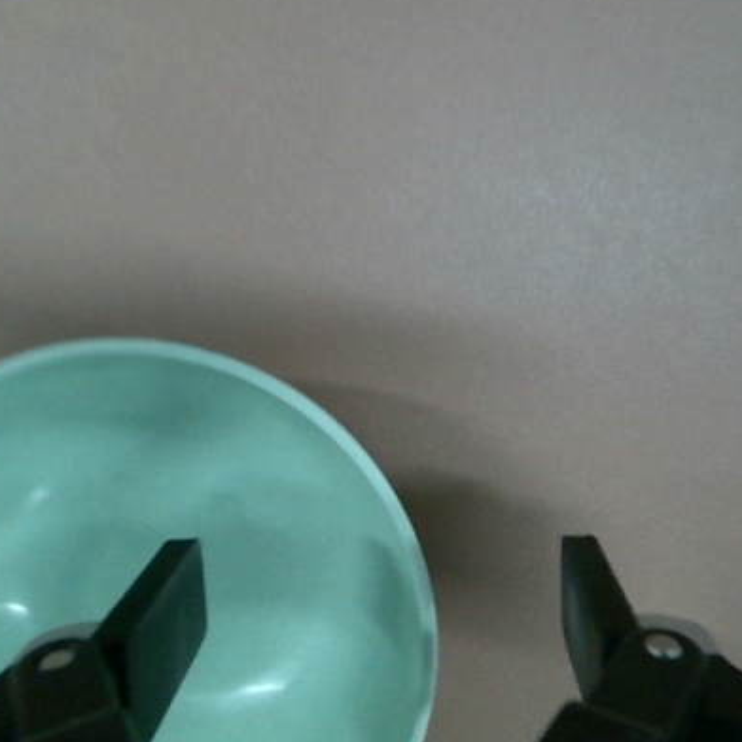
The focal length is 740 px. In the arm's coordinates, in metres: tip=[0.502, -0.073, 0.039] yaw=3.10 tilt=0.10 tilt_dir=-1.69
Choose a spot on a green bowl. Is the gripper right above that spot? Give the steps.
Green bowl: at (8, 512)
Where the gripper would land: (388, 525)
Gap right in the image ~ -0.102 m
Gap up in the image ~ 0.002 m
Image right, in the arm's axes = (cos(yaw), sin(yaw)) = (cos(3.10), sin(3.10)) = (-0.999, 0.042)
Image up, in the arm's axes = (-sin(yaw), cos(yaw)) = (-0.042, -0.999)
Move = gap right * image right + gap up * image up = -0.102 * (-0.999, 0.042) + 0.002 * (-0.042, -0.999) = (0.102, -0.006) m
Goal = tip + move = (0.502, -0.073) + (0.102, -0.006) = (0.604, -0.079) m
Length of the move = sqrt(0.102**2 + (-0.006)**2) = 0.102 m
Lined up (within 0.02 m)? 0.102 >= 0.02, so no
